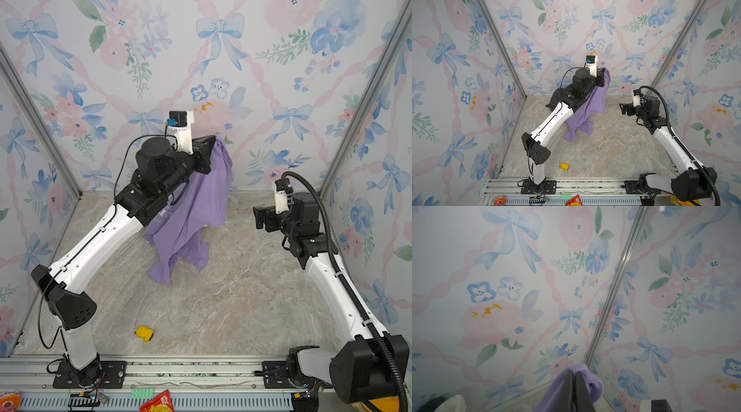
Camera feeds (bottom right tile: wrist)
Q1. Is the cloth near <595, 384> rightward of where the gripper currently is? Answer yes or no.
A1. Yes.

